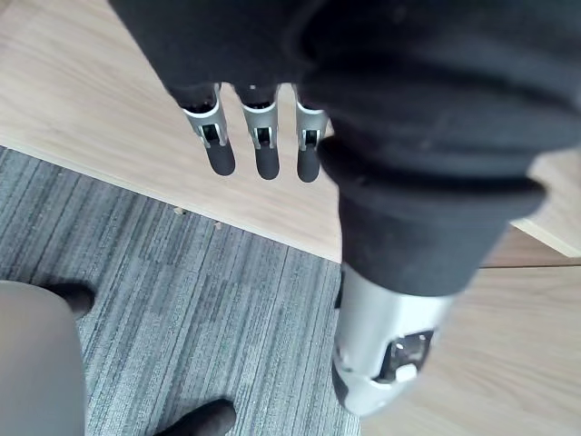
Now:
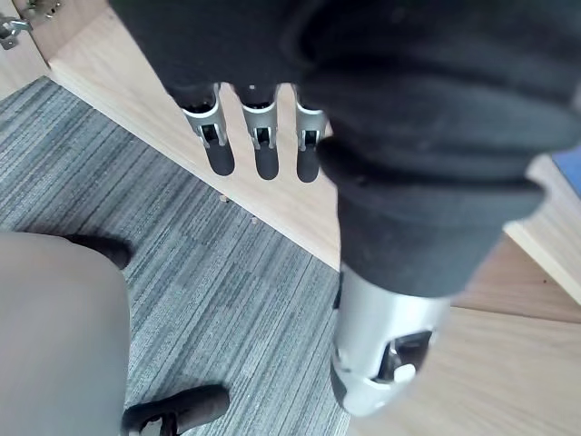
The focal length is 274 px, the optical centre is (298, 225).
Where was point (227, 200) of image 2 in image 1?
[183, 211]
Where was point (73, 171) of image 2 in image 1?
[5, 222]
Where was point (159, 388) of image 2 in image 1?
[160, 419]
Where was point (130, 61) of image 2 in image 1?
[32, 88]
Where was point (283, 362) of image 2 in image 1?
[282, 360]
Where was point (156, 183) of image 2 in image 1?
[100, 212]
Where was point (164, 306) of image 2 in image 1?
[144, 338]
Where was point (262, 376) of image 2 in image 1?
[264, 379]
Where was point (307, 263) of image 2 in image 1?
[284, 256]
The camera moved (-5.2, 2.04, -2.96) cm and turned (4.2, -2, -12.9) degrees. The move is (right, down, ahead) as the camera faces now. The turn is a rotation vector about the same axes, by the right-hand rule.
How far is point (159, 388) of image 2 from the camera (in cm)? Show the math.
In image 1: (160, 419)
Lens distortion: small
With the camera's turn undone = (160, 419) rotated by (-4.2, 2, 12.9) degrees = (122, 410)
Parallax in x = 122 - 159 = -37 px
Pixels from centre = 122 - 298 = -176 px
Depth = (focal length · move right - pixels from centre · move ahead) / parallax = (274 · (-5.2) - (-176) · (-2.96)) / (-37) = (-1424.8 - 520.96) / (-37) = -1945.76 / (-37) = 52.6 cm
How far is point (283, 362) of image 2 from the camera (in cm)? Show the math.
In image 1: (282, 360)
Lens distortion: small
With the camera's turn undone = (282, 360) rotated by (-4.2, 2, 12.9) degrees = (258, 379)
Parallax in x = 258 - 283 = -25 px
Pixels from centre = 258 - 298 = -40 px
Depth = (focal length · move right - pixels from centre · move ahead) / parallax = (274 · (-5.2) - (-40) · (-2.96)) / (-25) = (-1424.8 - 118.4) / (-25) = -1543.2 / (-25) = 61.7 cm
